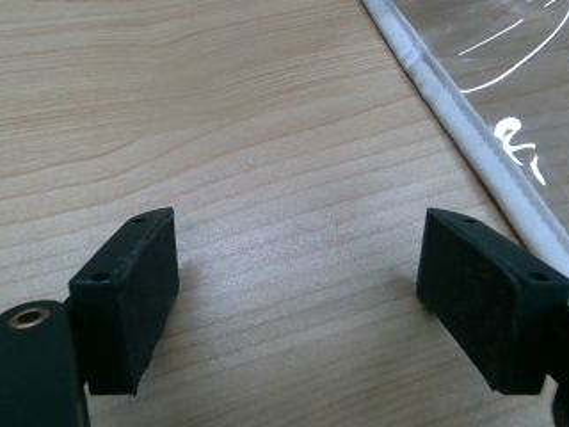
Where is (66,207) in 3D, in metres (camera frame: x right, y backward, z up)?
(-0.081, -0.139, 0.002)

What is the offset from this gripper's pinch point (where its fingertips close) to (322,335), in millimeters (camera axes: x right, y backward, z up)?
(10, -18, -34)

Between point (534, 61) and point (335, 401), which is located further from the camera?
point (534, 61)

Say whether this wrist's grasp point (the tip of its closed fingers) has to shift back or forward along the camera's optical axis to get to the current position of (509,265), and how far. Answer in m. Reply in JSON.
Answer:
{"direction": "back", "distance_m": 0.039}

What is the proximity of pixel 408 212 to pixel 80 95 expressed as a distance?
147 mm

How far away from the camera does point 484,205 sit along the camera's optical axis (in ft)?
0.54

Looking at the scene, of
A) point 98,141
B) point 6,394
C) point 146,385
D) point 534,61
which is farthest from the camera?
point 534,61

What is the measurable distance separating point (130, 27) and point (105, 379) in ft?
0.56

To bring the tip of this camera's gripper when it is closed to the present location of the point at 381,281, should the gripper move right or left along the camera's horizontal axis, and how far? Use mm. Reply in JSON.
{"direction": "right", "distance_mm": 32}

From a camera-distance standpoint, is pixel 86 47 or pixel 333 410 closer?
pixel 333 410

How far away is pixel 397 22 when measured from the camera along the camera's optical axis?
0.637 ft

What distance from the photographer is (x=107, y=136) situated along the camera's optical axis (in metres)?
0.15

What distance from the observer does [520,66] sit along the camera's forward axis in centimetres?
18.8

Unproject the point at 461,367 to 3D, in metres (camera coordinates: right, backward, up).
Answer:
(0.058, -0.131, -0.051)

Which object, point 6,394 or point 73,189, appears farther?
point 73,189

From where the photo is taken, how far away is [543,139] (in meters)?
0.17

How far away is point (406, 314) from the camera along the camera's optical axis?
13.9 cm

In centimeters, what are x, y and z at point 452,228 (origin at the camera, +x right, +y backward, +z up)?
(3.9, -9.3, -0.4)

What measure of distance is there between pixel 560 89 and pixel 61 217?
0.22 m

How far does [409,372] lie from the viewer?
130 millimetres

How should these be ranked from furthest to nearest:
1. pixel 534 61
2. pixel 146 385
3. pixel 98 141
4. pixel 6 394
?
pixel 534 61 > pixel 98 141 > pixel 146 385 > pixel 6 394

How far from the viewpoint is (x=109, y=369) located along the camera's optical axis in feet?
0.23

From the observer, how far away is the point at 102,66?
0.17 metres

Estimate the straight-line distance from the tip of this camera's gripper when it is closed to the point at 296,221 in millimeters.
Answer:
36

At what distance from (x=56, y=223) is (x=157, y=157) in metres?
0.04

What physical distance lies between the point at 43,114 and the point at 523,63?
21.9cm

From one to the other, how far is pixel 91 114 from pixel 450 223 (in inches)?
5.68
